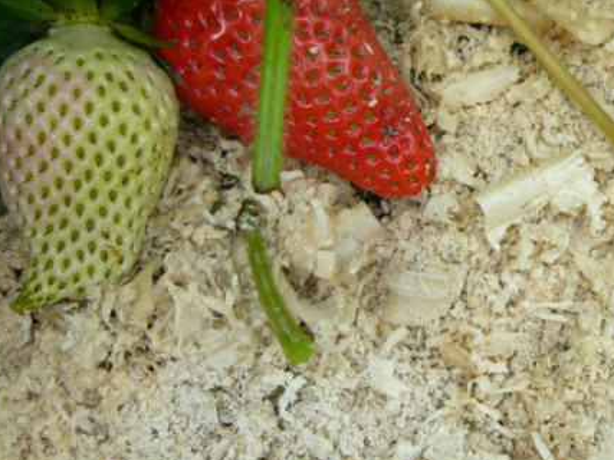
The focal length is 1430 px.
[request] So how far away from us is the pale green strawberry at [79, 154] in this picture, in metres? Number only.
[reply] 0.204
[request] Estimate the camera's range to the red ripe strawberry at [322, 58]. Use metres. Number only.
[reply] 0.210
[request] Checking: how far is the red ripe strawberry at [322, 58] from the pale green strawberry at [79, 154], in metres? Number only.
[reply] 0.038
